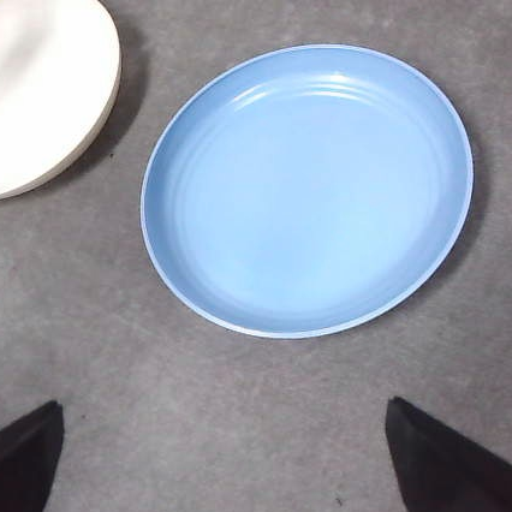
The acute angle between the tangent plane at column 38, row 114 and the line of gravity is 90 deg.
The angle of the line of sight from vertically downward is 27 deg.
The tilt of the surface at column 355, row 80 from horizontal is 33 deg.
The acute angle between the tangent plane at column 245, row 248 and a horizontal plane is 2 deg.
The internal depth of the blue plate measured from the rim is 0.02 m.
